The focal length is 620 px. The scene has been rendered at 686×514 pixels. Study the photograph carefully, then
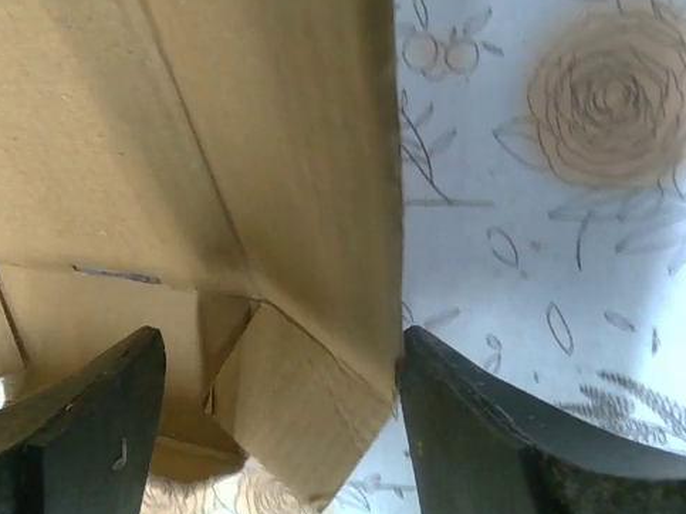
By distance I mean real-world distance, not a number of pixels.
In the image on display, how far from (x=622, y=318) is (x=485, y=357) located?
0.112ft

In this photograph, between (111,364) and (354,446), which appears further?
(354,446)

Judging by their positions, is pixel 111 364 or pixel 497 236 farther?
pixel 497 236

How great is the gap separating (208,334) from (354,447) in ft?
0.173

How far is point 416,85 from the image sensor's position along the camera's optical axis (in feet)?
0.536

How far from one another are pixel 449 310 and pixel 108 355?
0.089 meters

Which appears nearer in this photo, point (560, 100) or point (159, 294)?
point (560, 100)

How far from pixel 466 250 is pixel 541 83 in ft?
0.148

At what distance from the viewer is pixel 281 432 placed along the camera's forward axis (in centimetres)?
17.2

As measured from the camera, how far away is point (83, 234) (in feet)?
0.570

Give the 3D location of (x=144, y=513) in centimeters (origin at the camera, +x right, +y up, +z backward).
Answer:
(-6.5, -8.4, -19.4)

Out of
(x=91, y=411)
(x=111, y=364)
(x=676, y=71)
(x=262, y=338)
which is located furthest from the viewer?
(x=262, y=338)

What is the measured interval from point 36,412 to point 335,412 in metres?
0.095

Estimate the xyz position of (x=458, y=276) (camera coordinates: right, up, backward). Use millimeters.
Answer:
(30, -5, -165)

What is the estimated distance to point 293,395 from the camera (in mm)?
171

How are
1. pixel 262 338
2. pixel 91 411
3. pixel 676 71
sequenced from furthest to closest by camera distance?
pixel 262 338 > pixel 676 71 > pixel 91 411

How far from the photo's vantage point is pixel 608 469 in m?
0.067

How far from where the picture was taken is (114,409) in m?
0.102

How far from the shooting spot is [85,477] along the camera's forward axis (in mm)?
87

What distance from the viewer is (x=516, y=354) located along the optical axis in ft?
0.536

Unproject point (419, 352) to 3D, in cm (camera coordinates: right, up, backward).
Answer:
(1.5, -1.9, -12.7)

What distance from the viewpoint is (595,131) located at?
0.155 meters

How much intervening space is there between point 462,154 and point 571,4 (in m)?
0.043
